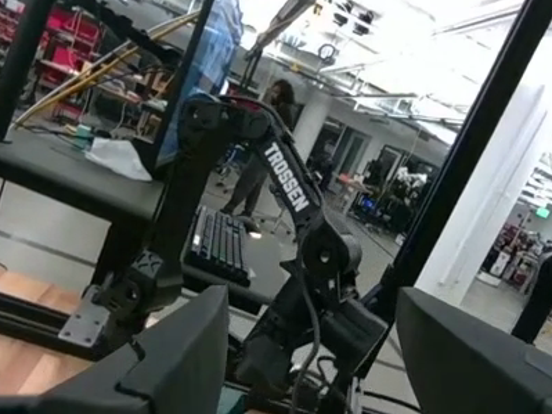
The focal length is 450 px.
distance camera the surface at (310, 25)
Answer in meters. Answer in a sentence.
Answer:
The surface at (310, 25) has a depth from the camera of 5.118 meters.
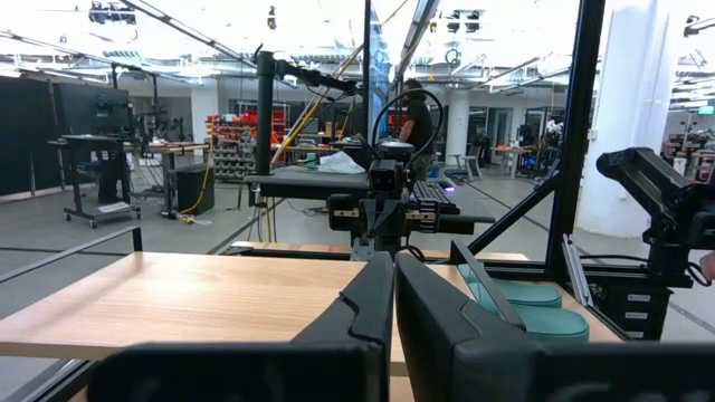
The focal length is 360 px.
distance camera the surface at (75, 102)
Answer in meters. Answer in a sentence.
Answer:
The surface at (75, 102) has a depth from the camera of 3.486 meters.
